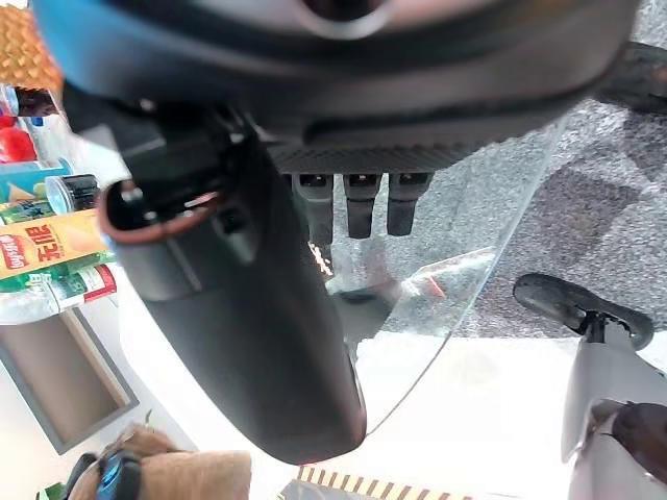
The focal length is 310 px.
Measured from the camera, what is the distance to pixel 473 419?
75.9cm

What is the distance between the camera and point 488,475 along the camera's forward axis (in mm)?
792

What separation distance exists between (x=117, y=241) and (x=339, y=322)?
0.215 ft

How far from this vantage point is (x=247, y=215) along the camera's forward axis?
0.068m

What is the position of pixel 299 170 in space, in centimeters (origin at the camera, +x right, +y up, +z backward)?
(-0.9, 2.4, -8.5)

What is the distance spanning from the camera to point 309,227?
0.120 meters

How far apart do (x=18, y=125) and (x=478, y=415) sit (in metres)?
1.171

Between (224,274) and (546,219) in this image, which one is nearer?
(224,274)

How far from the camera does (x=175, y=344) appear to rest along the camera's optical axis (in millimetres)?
78

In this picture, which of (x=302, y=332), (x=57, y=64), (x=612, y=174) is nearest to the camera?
(x=57, y=64)

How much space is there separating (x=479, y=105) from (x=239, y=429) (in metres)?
0.104

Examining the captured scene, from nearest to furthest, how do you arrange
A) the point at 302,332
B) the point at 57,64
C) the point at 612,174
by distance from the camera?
the point at 57,64
the point at 302,332
the point at 612,174

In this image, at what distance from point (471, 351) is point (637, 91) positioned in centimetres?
52.5

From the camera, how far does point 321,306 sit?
91 mm

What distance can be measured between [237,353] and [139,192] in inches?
1.67

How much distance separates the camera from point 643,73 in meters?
0.406

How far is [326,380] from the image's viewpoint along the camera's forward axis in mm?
93

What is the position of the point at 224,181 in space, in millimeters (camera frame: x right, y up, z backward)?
(-22, 15, -63)

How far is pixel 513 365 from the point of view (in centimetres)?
65.9

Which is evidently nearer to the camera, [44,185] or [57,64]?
[57,64]

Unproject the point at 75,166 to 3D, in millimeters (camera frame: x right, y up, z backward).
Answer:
(-500, 179, -609)

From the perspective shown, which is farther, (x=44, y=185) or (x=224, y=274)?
(x=44, y=185)

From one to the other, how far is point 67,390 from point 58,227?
1.255 metres
